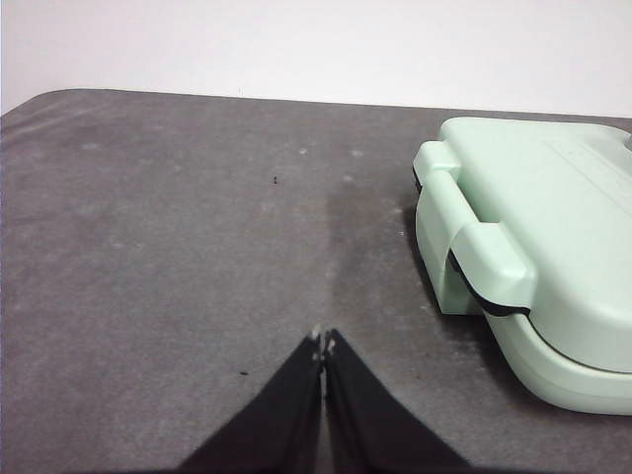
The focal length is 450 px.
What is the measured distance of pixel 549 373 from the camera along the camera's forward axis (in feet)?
0.694

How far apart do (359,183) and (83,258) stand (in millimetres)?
263

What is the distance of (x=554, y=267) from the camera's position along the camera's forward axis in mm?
214

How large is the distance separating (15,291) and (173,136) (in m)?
0.287

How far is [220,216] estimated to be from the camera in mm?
393

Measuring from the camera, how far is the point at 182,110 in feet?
2.033

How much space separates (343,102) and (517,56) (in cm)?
26.7

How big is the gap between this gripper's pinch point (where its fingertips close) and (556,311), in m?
0.133

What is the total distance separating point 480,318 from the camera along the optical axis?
30.5 cm

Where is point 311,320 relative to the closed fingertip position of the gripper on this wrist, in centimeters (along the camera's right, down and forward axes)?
(-0.9, 2.5, 17.0)

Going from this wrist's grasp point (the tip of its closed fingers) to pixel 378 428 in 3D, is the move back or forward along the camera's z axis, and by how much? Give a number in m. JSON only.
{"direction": "back", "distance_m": 0.048}

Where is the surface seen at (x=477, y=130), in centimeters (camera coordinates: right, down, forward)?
(12.3, -8.5, 35.9)

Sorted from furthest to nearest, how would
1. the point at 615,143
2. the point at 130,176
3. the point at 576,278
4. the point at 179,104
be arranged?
the point at 179,104, the point at 130,176, the point at 615,143, the point at 576,278

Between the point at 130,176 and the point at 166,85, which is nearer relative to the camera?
the point at 130,176

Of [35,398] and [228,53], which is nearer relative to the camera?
[35,398]

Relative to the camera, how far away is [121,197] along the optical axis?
409mm

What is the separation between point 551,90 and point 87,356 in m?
0.724

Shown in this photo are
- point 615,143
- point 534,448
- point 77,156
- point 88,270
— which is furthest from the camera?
point 77,156

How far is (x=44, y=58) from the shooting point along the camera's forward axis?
64.4 centimetres

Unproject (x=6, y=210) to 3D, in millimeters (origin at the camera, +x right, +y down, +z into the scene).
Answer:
(-268, -23, 380)

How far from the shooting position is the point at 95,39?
63.4 centimetres

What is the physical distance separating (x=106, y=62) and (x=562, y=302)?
67.7cm

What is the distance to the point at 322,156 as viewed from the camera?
0.517 m

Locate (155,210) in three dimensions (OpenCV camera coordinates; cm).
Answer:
(-14.7, -2.3, 39.4)

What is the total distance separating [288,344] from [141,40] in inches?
21.74

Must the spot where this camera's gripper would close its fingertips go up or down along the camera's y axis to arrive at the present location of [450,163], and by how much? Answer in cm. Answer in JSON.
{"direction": "up", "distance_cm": 8.4}
